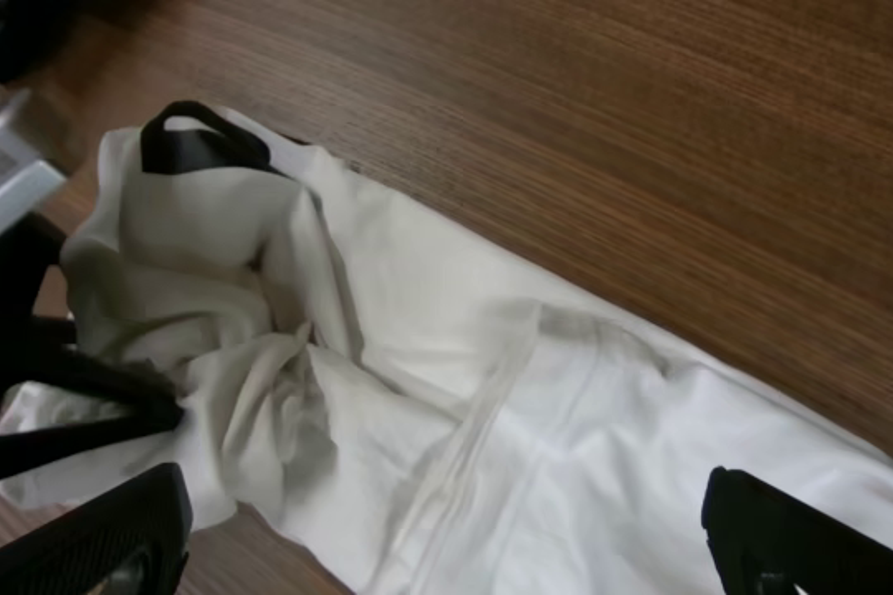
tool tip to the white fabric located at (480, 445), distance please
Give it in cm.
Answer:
14.2 centimeters
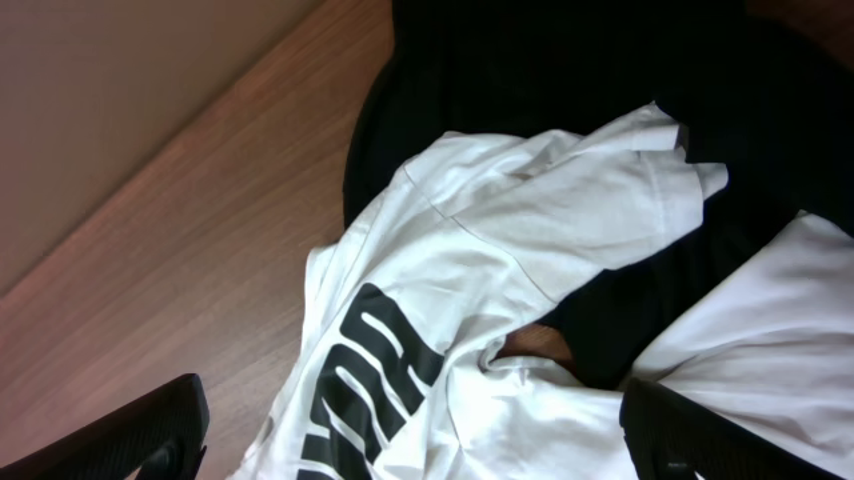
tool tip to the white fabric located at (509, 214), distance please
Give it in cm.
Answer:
19.1 centimeters
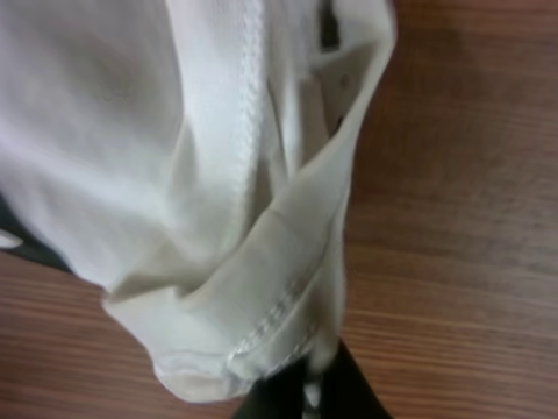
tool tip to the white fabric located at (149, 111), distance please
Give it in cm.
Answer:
10.4 centimeters
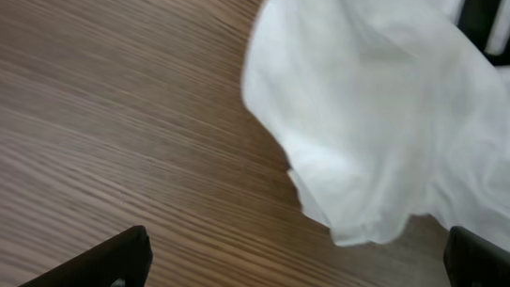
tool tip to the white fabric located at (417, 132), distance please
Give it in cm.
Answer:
13.9 centimeters
